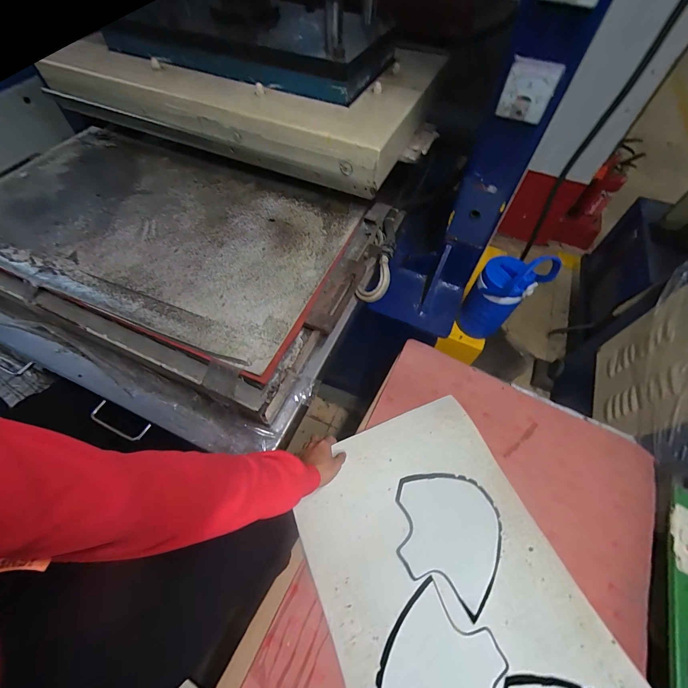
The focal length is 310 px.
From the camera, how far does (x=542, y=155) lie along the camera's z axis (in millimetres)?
1573

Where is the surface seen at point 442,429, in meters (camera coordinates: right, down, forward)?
(0.207, 0.180, 0.658)

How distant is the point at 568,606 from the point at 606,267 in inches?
59.17

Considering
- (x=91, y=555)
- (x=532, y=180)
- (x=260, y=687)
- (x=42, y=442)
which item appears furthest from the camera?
(x=532, y=180)

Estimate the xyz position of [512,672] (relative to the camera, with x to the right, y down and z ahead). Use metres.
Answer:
(0.254, 0.495, 0.471)

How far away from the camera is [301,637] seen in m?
0.49

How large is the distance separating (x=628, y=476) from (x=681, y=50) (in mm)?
1607

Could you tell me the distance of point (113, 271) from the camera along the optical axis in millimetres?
534

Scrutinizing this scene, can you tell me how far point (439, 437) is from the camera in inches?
25.61

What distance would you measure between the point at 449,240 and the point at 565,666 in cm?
75.3

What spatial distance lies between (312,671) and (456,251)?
79.6cm

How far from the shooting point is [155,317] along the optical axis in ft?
1.60

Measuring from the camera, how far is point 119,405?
1.643 ft

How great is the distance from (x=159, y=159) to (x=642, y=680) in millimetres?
1276

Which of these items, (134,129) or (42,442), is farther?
(134,129)

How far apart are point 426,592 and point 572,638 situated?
0.23 m

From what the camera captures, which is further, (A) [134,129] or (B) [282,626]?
(A) [134,129]

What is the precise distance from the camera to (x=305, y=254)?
56.3 cm

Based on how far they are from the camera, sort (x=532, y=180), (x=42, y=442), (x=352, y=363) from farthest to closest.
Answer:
(x=532, y=180) → (x=352, y=363) → (x=42, y=442)

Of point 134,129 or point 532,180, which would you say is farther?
point 532,180

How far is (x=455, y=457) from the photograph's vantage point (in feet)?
2.09

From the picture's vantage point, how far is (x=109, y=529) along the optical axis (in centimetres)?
24.2

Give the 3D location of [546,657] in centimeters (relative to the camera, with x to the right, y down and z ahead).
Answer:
(31.0, 48.2, 48.1)
